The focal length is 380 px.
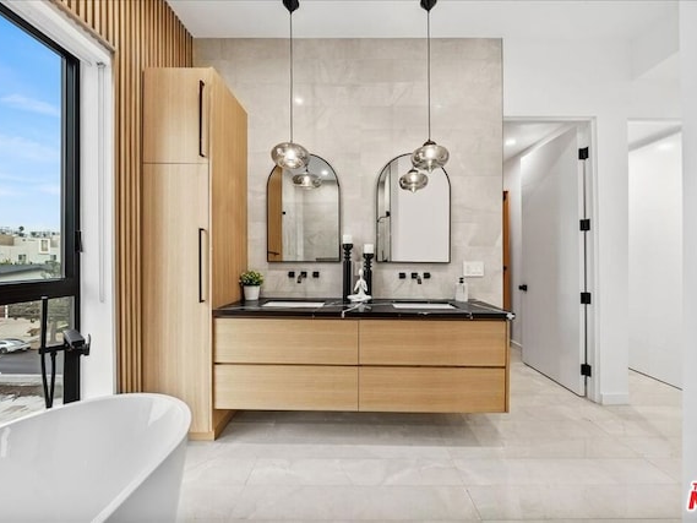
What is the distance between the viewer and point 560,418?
2753 mm

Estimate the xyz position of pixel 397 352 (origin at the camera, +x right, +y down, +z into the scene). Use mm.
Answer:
(300, 553, 2334)

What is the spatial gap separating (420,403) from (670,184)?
3.33 meters

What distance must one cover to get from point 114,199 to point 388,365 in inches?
73.4

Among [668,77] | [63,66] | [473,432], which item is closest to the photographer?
[63,66]

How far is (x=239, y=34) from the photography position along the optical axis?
120 inches

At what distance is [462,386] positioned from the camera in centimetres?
232

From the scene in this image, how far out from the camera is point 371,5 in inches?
106

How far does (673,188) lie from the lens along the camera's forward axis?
3.57 m

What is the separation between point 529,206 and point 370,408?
2925 mm

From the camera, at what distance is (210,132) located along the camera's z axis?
2.35m

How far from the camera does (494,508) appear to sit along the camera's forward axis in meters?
1.77

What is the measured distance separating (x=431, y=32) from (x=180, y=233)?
241cm

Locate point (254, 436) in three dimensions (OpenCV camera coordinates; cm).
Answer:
(-61, 113, 248)

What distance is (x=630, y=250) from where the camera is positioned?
4.14m

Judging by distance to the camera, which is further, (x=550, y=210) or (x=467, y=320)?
(x=550, y=210)

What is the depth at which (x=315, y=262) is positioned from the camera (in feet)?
10.1

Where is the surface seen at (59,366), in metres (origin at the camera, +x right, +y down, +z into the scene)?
(-1.55, 0.57, 2.08)

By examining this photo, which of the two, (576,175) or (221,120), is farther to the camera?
(576,175)

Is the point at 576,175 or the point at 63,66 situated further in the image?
the point at 576,175

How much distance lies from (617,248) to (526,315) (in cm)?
133

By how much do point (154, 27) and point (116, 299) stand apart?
5.91 ft

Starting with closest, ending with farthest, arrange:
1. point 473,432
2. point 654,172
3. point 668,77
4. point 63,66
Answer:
1. point 63,66
2. point 473,432
3. point 668,77
4. point 654,172
